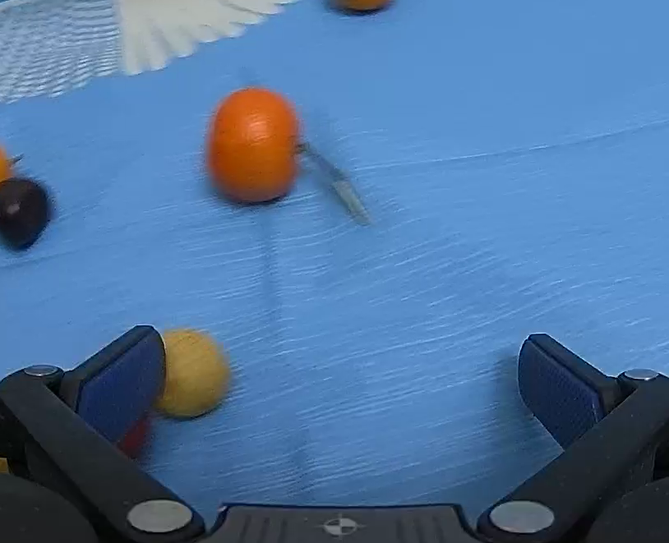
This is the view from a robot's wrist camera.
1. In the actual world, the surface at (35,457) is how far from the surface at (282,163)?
The surface at (35,457) and the surface at (282,163) sit about 14.1 cm from each other.
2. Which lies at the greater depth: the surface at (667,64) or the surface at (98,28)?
Ranking the surface at (667,64) and the surface at (98,28) by depth, the farther comes out as the surface at (98,28).
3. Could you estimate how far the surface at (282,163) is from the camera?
Along the camera's viewing axis, the surface at (282,163) is 20.0 cm out.
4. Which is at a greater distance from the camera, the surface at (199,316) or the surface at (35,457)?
Of the surface at (199,316) and the surface at (35,457), the one with the larger depth is the surface at (199,316).
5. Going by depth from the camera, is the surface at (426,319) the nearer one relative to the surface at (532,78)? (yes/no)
yes
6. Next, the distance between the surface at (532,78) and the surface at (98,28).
Measured point to point, the surface at (532,78) and the surface at (98,28) are 23.4 cm apart.
